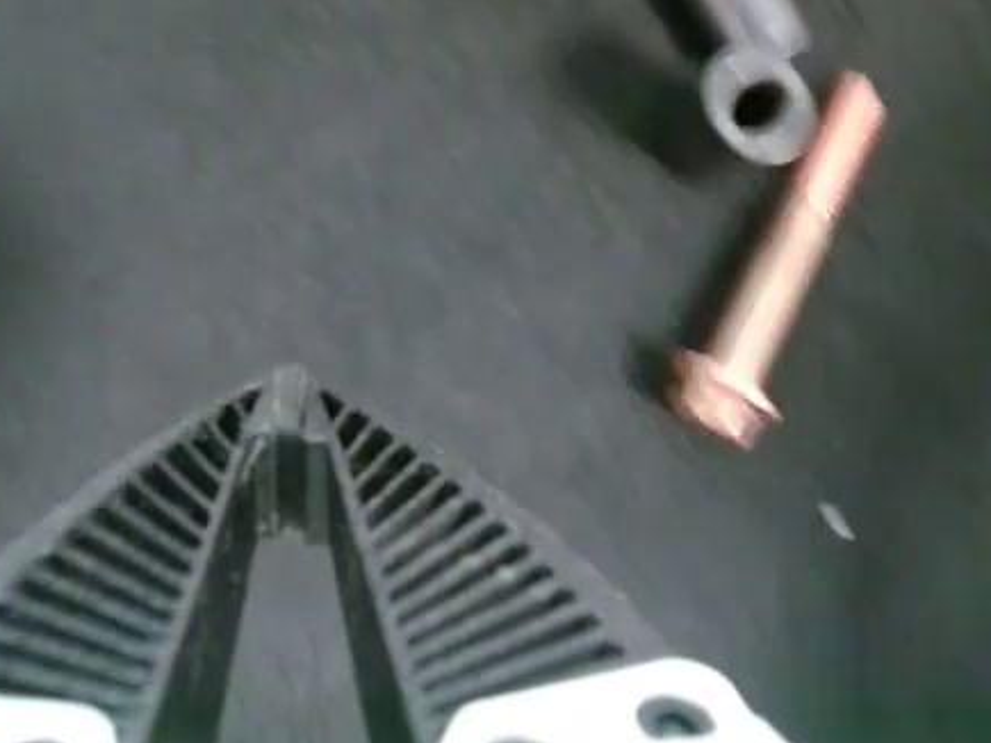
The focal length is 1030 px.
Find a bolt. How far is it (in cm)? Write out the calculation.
Location: (784, 265)
Endpoints: (711, 428), (835, 83)
Size in the image = sqrt((835 - 711)^2 + (428 - 83)^2) = 367 px
Actual size ≈ 7.2 cm
Depth = focal length * actual size / size in the image = 1030 * 7.2 / 367 = 20.2 cm
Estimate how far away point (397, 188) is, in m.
0.204
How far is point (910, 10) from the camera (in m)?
0.205
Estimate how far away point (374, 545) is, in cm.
9.7
